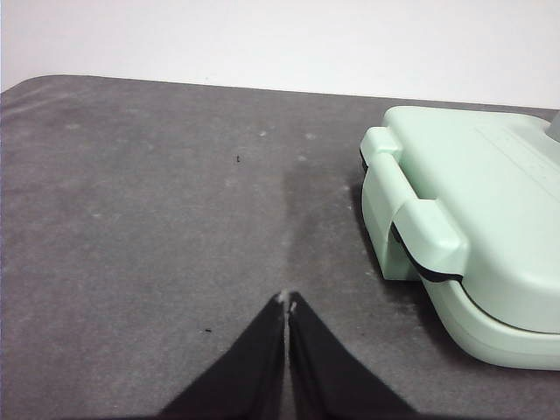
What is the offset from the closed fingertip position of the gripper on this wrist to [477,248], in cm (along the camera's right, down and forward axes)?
(10.1, -1.0, 9.0)

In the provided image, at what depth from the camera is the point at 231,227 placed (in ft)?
1.134

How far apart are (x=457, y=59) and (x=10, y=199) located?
0.680 metres

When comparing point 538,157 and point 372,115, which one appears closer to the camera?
point 538,157

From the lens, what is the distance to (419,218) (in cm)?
24.1

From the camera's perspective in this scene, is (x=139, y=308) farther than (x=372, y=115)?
No

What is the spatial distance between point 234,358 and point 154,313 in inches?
7.72

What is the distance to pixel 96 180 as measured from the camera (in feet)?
1.282

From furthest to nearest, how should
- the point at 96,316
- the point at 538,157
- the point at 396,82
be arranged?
the point at 396,82 > the point at 538,157 > the point at 96,316

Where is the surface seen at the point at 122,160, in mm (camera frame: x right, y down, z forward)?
(-176, -54, 429)

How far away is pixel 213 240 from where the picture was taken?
33.0cm

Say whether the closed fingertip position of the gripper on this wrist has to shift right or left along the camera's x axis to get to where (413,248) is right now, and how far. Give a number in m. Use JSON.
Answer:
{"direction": "right", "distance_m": 0.074}

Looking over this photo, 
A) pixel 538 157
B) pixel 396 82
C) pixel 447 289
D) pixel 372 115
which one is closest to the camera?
pixel 447 289

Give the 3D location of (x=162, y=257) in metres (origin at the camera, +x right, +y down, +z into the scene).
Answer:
(-0.096, 0.036, 0.306)

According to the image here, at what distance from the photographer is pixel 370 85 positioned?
703mm

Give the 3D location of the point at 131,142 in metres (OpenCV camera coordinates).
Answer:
(-0.182, -0.080, 0.468)

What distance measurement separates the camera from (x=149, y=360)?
0.233 meters

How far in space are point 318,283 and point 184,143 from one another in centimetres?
27.0

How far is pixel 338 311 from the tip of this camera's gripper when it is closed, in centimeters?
16.2

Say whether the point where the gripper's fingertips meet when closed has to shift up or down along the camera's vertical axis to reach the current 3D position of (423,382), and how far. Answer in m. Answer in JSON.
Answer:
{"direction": "down", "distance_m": 0.072}

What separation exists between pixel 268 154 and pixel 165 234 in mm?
187

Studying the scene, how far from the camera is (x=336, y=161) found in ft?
1.559

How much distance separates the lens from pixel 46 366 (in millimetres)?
224

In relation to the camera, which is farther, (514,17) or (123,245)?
(514,17)

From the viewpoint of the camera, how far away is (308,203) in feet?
1.279

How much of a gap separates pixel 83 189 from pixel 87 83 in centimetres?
34.3

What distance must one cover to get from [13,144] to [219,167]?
22.7 centimetres
